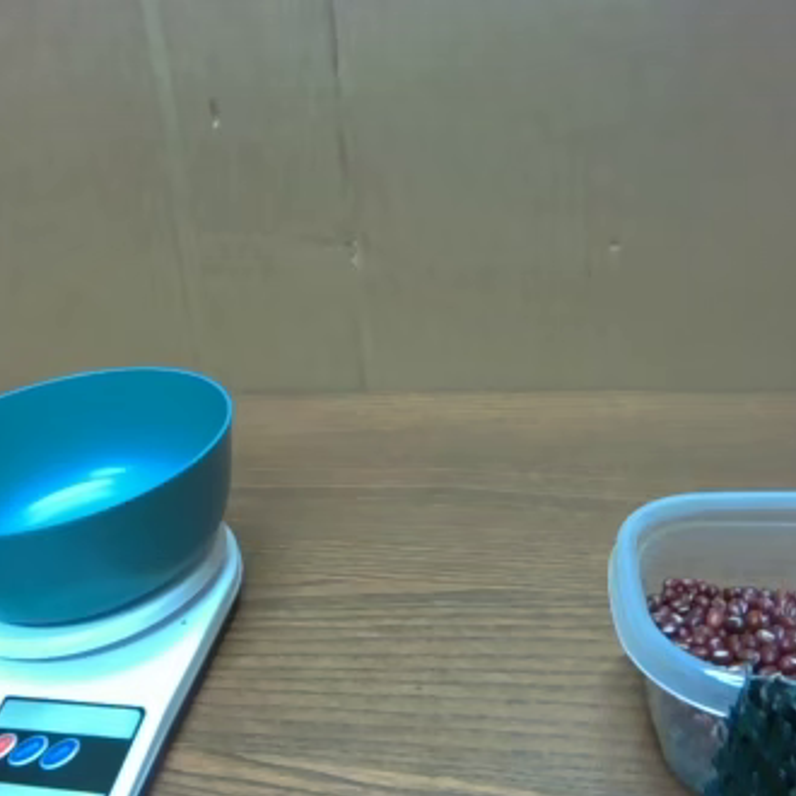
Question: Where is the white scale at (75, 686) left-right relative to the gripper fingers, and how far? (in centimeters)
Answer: left 12.0

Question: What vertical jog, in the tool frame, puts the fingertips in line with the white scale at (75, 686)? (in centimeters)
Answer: down 16.9

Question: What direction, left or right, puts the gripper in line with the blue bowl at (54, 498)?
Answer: left

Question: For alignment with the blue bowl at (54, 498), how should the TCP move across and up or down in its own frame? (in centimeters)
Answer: left 16.9 / down 14.5

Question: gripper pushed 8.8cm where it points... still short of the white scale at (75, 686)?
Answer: Yep

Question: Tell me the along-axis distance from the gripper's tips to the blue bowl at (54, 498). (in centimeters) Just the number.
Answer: 31.1

